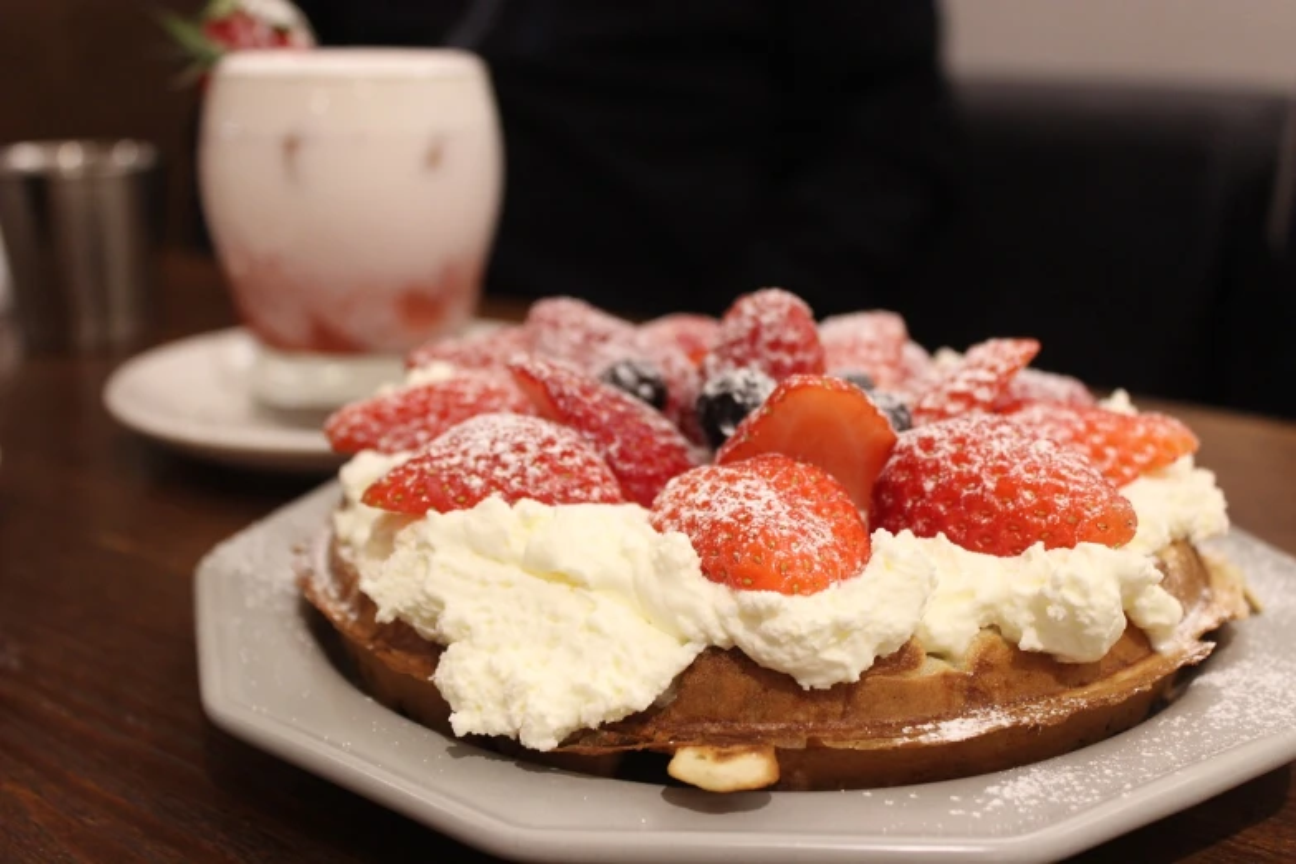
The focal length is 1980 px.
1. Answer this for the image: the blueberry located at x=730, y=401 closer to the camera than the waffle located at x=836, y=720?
No
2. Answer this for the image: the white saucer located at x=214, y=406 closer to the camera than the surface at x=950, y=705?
No
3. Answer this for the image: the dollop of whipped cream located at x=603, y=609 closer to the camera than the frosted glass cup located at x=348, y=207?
Yes
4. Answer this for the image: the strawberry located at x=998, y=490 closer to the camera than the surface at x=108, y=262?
Yes
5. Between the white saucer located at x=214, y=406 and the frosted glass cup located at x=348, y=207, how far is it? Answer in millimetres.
74
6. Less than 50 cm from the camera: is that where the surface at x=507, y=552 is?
Yes
